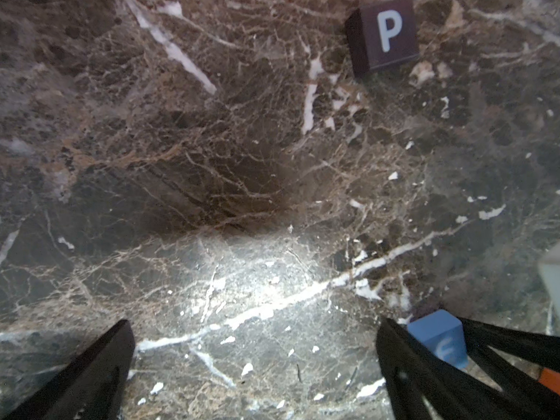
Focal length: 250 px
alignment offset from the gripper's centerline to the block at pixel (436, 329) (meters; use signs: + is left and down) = -0.116, 0.057
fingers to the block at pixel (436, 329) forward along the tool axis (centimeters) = 4.2
